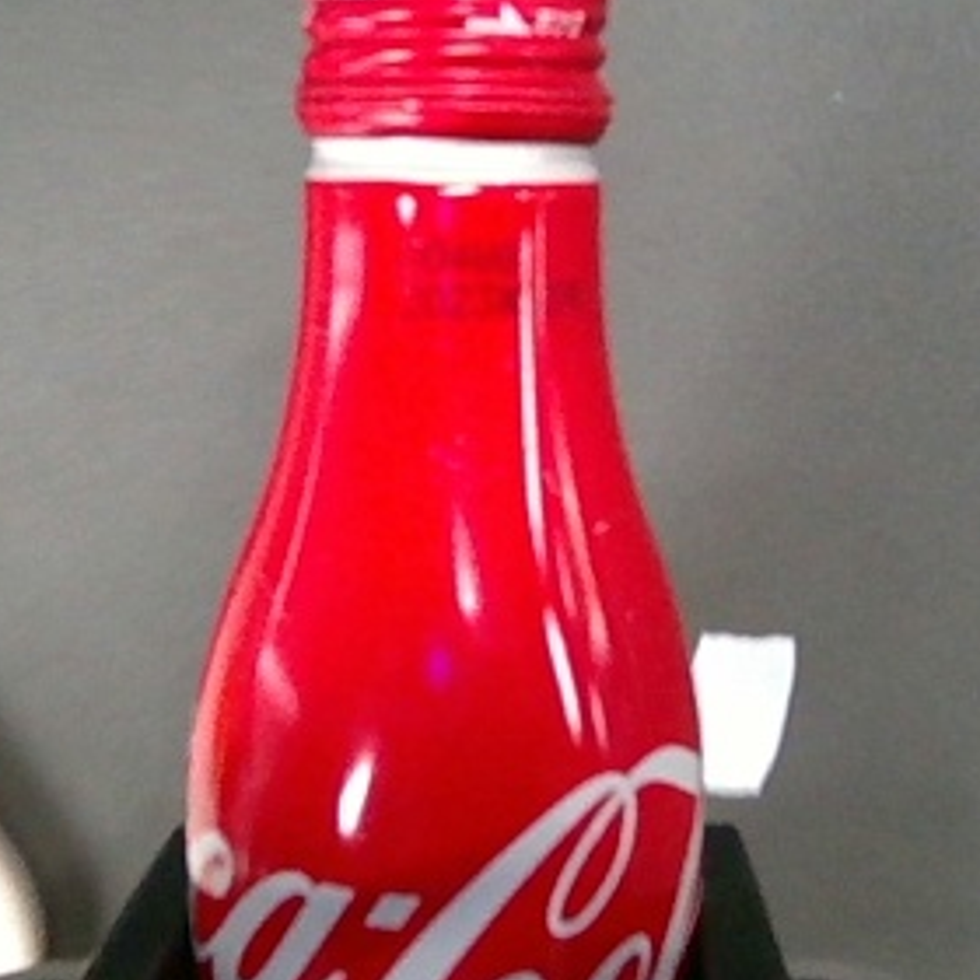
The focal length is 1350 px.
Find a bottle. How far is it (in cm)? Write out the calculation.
Position in the image: (449, 750)
Edge pixels: (229, 596), (670, 596)
Span in pixels = 670 - 229 = 441 px
Actual span ≈ 3.8 cm
Distance = focal length · actual span / span in pixels = 1350 · 3.8 / 441 = 11.6 cm
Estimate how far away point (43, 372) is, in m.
0.23
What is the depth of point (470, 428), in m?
0.11
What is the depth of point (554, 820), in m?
0.11
